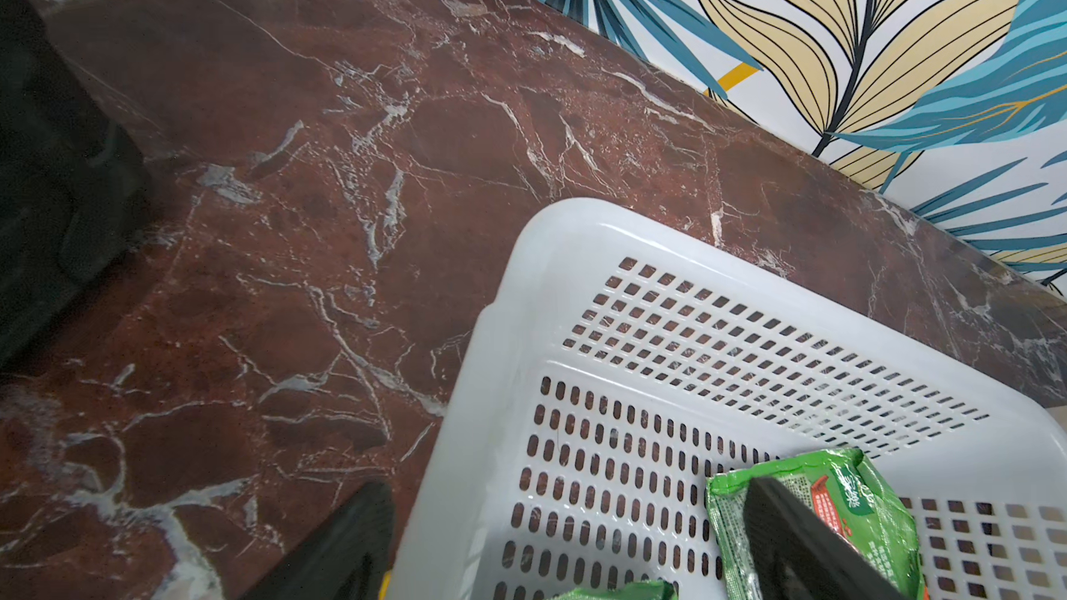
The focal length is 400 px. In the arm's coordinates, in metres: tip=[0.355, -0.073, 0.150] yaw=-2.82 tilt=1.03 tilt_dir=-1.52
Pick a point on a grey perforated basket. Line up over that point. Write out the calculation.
Grey perforated basket: at (556, 221)
Where the gripper would land: (459, 500)
Offset right in the picture ≈ 0.007 m
Offset up in the picture ≈ 0.093 m
Picture right, in the arm's axes = (cos(yaw), sin(yaw)) = (cos(-2.82), sin(-2.82)) = (-0.949, -0.316)
Picture up, in the arm's axes = (-sin(yaw), cos(yaw)) = (0.316, -0.949)
Move = offset right × picture right + offset up × picture up = 0.007 × (-0.949, -0.316) + 0.093 × (0.316, -0.949) = (0.023, -0.090) m
Target = tip + move = (0.355, -0.073) + (0.023, -0.090) = (0.378, -0.163) m
Length of the move = √(0.023² + (-0.090)²) = 0.093 m
Already lined up (within 0.02 m)? 0.093 ≥ 0.02, so no
